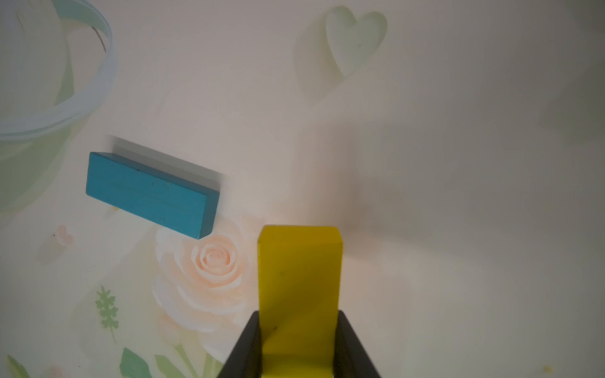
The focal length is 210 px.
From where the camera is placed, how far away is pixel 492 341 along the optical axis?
129 mm

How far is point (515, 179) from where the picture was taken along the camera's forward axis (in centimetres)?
11.7

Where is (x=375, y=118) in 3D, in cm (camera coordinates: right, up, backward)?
(4.6, 4.2, -12.6)

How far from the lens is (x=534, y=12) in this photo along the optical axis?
0.352ft

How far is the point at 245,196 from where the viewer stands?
0.146 m

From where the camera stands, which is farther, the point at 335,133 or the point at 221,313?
the point at 221,313

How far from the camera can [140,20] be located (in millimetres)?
145

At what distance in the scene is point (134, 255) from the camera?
16.8 cm

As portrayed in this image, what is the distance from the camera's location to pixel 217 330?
0.163m

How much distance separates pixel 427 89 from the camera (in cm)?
12.0

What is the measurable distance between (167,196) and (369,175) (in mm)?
131

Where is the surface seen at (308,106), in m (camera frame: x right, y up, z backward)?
(0.007, 0.051, -0.132)

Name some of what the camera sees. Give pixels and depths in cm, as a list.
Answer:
- yellow block [299,278]: 7.4 cm

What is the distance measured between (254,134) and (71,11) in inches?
6.36

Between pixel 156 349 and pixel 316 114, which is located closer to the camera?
pixel 316 114

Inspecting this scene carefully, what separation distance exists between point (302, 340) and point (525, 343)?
14.7cm

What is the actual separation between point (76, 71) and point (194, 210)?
140 millimetres
